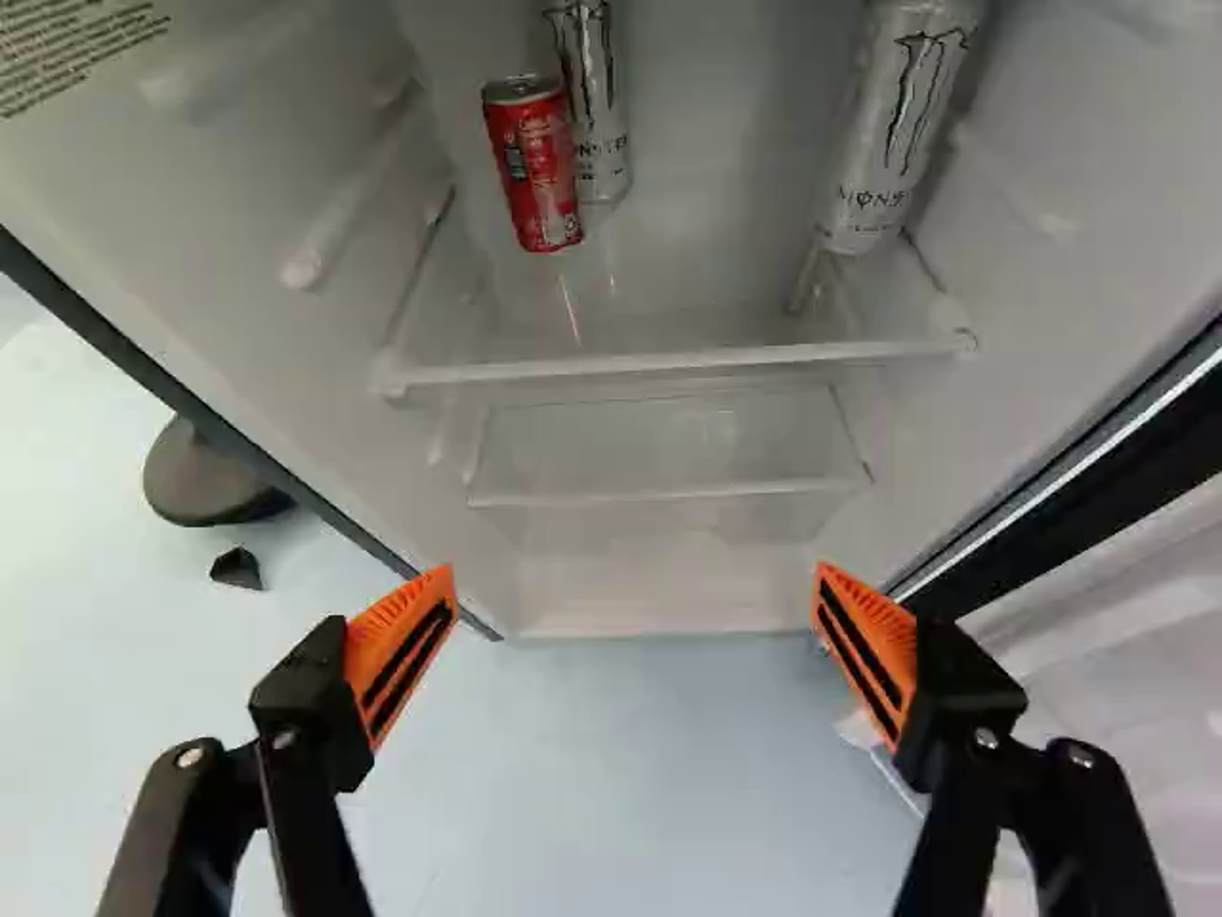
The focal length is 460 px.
Width of the red can located at column 533, row 165 please. -> Around 5.4 centimeters.
I'd like the distance from the camera to the red can located at column 533, row 165. -> Around 31.2 centimeters.
Tell me how far into the scene the tall can located at column 600, row 117 sits, measured from the camera. -> Around 35.1 centimeters.
Find the depth of the shelf. -> Around 29.7 centimeters.
